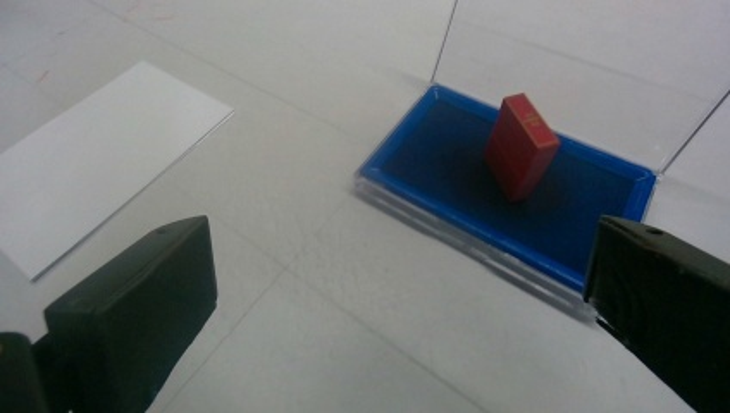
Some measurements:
<question>Need the farther of the surface at (550, 276) and the surface at (641, 329) from the camera. Tell me briefly.</question>
<answer>The surface at (550, 276) sits farther back.</answer>
<question>Need the farther of the surface at (195, 298) and the surface at (322, 28) from the camera. Tell me briefly.</question>
<answer>The surface at (322, 28) sits farther back.</answer>
<question>Need the farther of the surface at (594, 24) and the red stamp block at pixel (520, 147) from the camera. Tell me briefly.</question>
<answer>The surface at (594, 24) sits farther back.</answer>
